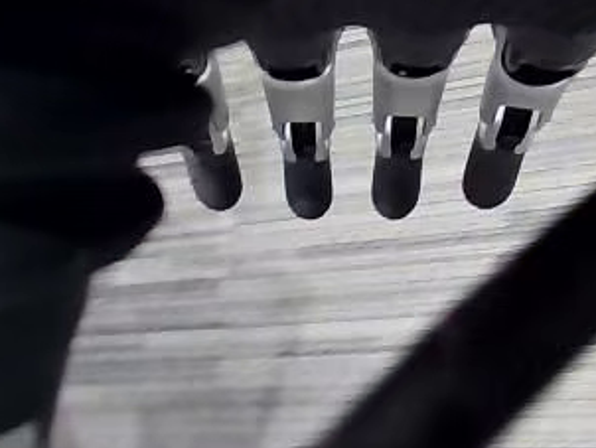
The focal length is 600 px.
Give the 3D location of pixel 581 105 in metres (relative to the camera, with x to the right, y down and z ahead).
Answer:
(0.335, -0.138, 0.726)

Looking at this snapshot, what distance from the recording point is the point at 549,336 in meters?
0.088

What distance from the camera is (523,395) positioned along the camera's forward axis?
3.49 inches

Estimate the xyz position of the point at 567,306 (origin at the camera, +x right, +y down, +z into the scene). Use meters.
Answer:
(0.041, 0.013, 0.089)

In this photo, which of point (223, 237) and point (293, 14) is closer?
point (293, 14)

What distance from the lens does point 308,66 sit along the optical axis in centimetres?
13.6

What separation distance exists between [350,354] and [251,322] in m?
0.145

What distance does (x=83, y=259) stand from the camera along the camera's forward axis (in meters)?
0.062

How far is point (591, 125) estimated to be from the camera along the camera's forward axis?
70.9 cm

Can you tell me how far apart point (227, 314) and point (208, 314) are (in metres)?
0.030

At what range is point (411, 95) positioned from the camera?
5.94 inches

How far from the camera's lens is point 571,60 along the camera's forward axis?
0.122 metres

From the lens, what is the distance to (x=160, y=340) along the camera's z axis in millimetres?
804

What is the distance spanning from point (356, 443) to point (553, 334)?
3.4 cm

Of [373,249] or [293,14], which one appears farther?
[373,249]

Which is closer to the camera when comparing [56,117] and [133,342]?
[56,117]

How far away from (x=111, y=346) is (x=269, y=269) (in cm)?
25.7

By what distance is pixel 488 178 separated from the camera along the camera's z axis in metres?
0.171

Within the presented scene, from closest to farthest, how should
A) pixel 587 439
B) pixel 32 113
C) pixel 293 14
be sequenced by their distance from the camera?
1. pixel 32 113
2. pixel 293 14
3. pixel 587 439

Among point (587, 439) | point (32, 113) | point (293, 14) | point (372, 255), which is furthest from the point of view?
point (372, 255)

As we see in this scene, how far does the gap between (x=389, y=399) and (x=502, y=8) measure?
0.181 feet

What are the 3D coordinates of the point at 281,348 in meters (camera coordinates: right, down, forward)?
(-0.021, 0.156, 0.728)

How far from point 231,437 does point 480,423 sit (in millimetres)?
664
